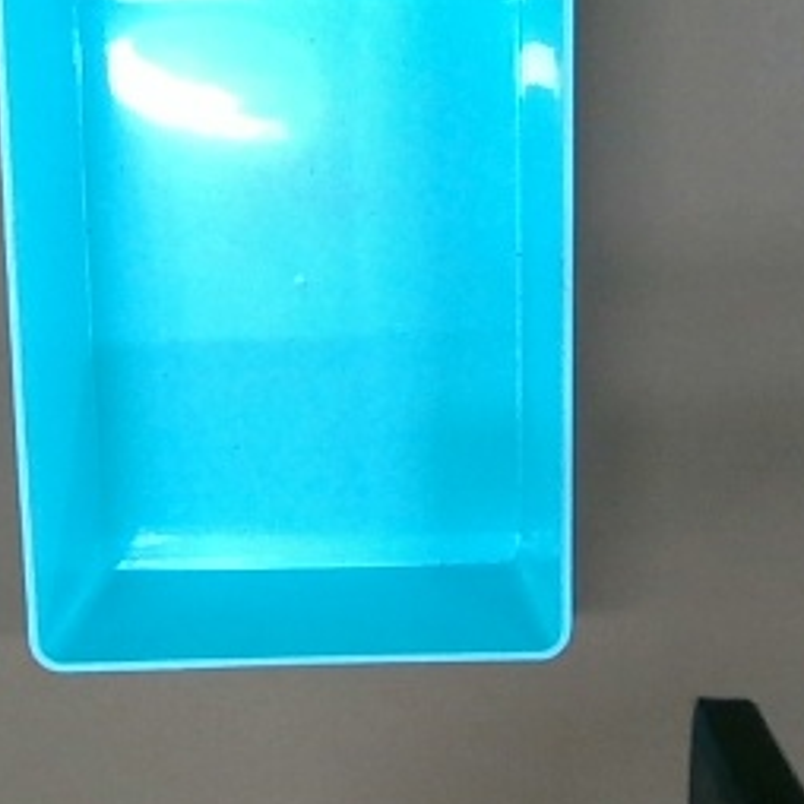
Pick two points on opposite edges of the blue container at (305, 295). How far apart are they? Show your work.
Actual size ~ 24.5 cm
Opposite edges: (12, 301), (572, 294)
Size in pixels = sqrt((572 - 12)**2 + (301 - 294)**2) = 560 px
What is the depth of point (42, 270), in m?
0.554
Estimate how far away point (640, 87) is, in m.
0.618
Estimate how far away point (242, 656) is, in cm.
55.2
